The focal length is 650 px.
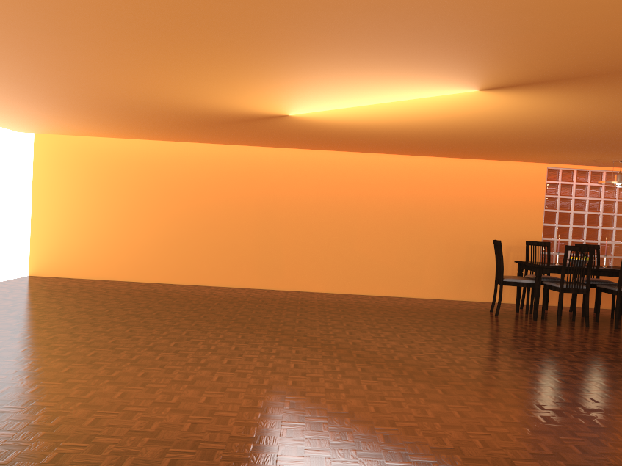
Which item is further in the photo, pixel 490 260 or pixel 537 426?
pixel 490 260

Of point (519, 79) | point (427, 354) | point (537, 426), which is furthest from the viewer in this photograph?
point (427, 354)

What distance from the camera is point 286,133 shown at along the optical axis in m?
6.22

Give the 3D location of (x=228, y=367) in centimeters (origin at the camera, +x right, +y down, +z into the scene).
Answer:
(-50, 81, 391)

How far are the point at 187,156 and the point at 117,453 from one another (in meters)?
5.91

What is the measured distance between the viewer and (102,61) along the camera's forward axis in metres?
3.56

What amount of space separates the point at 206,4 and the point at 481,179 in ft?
20.0

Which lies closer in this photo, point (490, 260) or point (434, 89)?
point (434, 89)

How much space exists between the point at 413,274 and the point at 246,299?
2250 millimetres

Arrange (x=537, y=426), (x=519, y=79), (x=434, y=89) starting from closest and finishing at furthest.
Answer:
1. (x=537, y=426)
2. (x=519, y=79)
3. (x=434, y=89)

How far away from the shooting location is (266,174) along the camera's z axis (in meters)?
8.03

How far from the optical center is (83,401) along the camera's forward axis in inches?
121

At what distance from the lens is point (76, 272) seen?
8065mm

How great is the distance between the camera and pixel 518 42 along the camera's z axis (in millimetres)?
2745

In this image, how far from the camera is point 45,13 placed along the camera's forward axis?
272 cm

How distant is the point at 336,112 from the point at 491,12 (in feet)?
8.19

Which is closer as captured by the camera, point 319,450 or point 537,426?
point 319,450

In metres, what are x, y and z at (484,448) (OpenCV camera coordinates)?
(0.74, 0.91, 2.74)

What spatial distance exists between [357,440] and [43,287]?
210 inches

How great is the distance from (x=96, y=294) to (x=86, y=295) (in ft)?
0.40

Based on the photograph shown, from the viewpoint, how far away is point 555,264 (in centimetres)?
690

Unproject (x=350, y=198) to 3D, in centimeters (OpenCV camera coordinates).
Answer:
(49, -42, 804)

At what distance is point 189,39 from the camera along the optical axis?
301 cm
